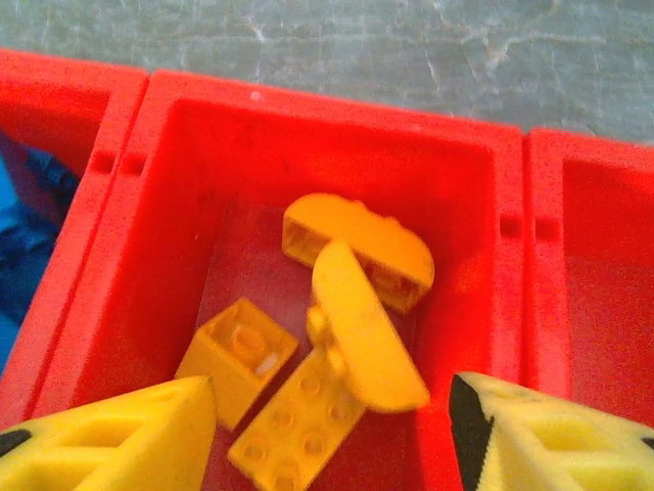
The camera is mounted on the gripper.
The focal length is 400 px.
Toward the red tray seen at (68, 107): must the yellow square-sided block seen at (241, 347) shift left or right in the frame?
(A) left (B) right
A

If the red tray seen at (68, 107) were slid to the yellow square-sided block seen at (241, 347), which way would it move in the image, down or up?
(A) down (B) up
A

